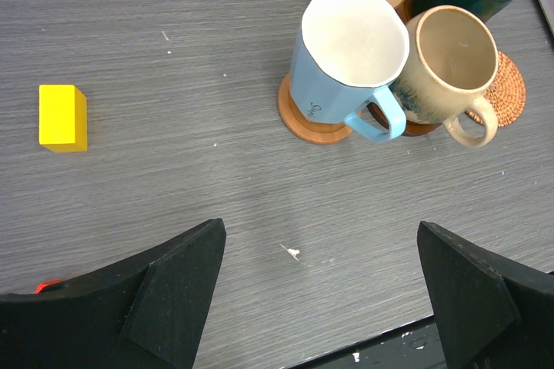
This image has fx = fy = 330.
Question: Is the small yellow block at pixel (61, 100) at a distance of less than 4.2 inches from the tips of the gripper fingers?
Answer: no

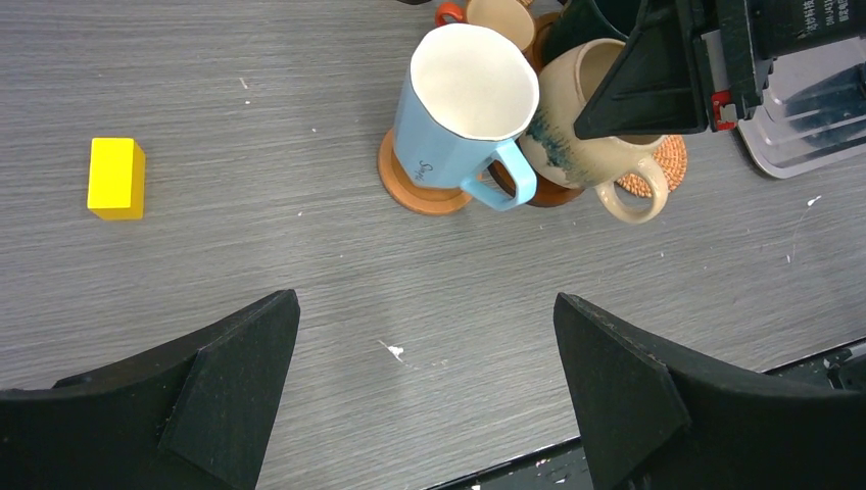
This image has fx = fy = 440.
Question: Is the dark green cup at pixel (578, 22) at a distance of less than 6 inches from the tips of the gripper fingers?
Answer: no

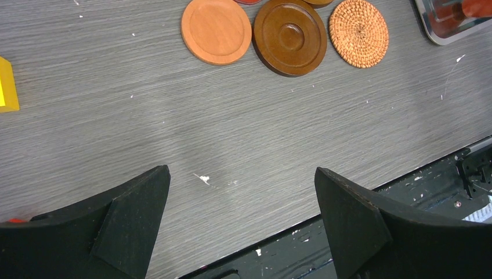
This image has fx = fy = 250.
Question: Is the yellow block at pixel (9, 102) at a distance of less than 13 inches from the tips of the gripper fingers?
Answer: yes

